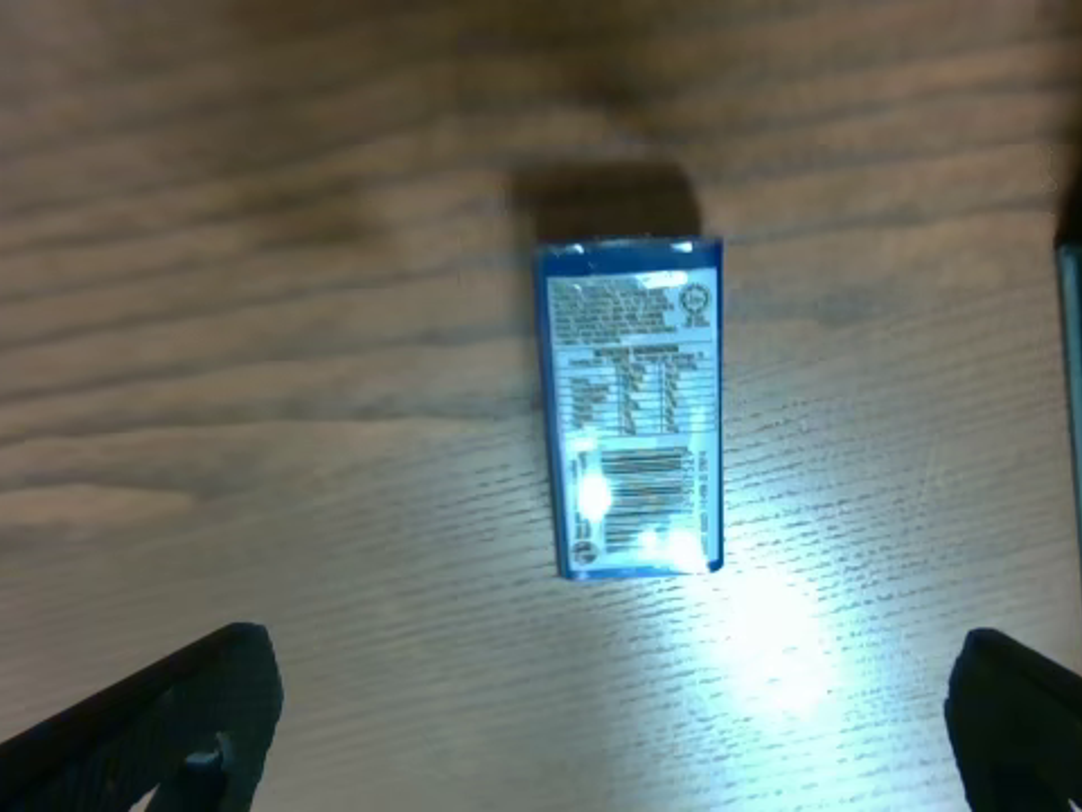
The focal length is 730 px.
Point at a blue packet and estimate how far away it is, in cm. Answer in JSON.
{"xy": [630, 292], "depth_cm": 14.8}
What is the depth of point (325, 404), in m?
0.176
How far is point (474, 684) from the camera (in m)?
0.204
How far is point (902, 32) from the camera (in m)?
0.158
